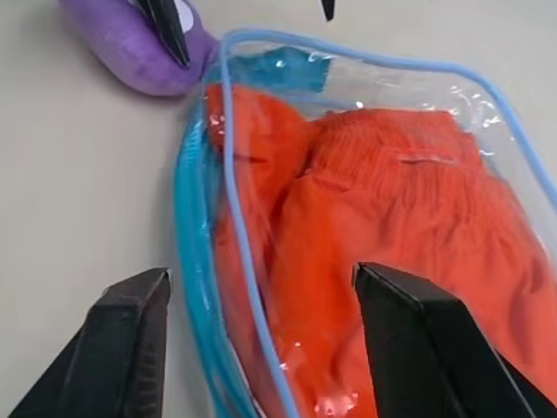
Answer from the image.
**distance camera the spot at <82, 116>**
The depth is 26.9 cm.

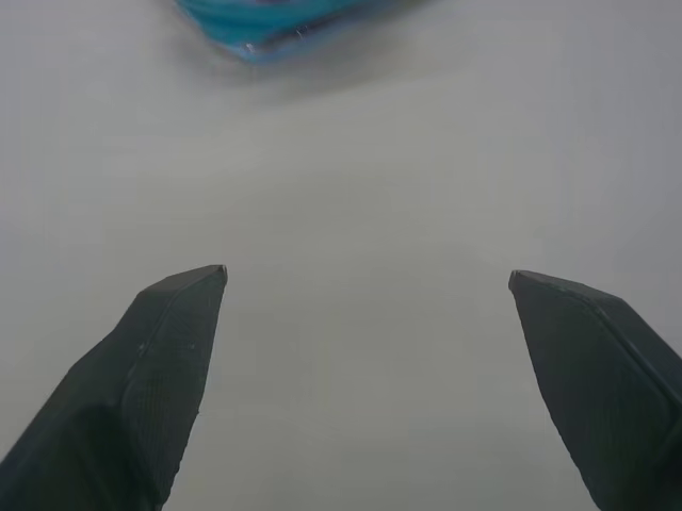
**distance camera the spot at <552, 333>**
The depth is 8.1 cm.

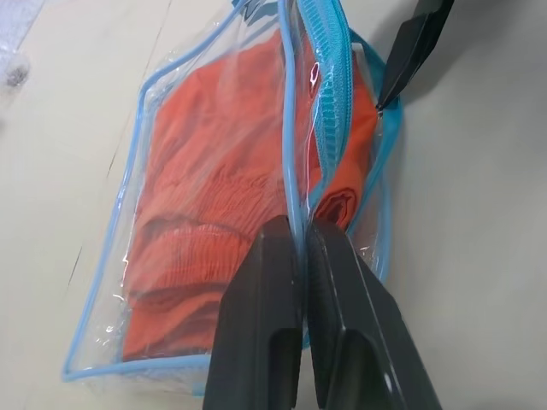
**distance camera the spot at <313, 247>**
The depth is 7.8 cm.

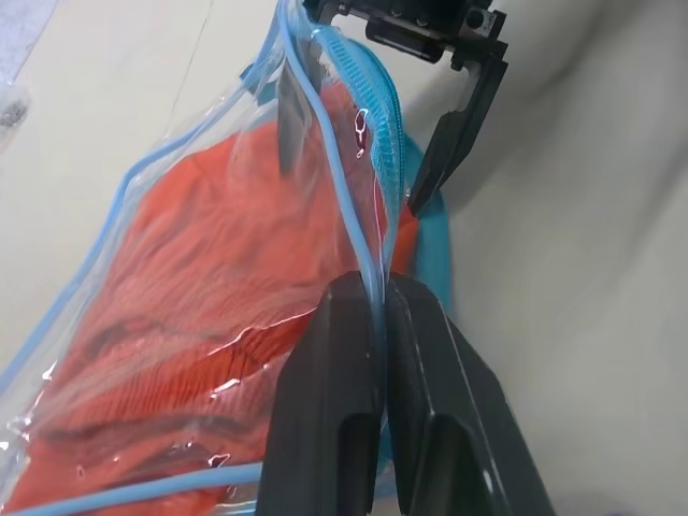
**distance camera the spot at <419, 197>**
The depth is 18.0 cm.

